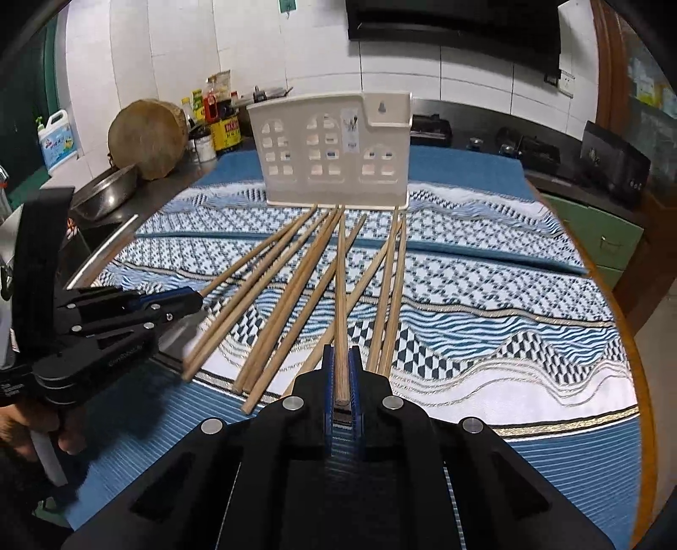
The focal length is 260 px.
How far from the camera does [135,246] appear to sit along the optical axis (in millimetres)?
324

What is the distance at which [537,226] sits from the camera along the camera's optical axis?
270mm

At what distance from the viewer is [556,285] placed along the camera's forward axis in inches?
7.82

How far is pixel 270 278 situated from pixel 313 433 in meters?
0.182

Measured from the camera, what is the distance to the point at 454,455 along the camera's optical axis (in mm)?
61

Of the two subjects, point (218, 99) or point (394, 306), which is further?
point (218, 99)

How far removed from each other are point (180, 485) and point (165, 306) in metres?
0.147

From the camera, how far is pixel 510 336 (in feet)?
0.555

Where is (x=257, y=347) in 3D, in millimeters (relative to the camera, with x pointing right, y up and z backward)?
(-58, -44, -181)

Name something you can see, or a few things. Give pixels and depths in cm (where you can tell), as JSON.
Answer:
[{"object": "stove", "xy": [525, 148], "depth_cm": 62.3}, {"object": "metal bowl", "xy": [105, 190]}]

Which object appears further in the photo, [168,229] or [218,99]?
[218,99]

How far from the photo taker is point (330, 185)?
11.75 inches

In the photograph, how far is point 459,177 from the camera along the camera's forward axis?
0.371 meters

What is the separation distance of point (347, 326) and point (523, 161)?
82.6cm

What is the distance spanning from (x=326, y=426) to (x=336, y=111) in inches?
10.88

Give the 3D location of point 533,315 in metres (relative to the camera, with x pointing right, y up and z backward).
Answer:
(0.170, -0.024, -0.178)

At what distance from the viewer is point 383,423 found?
7.2cm

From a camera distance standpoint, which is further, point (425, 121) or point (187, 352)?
point (425, 121)
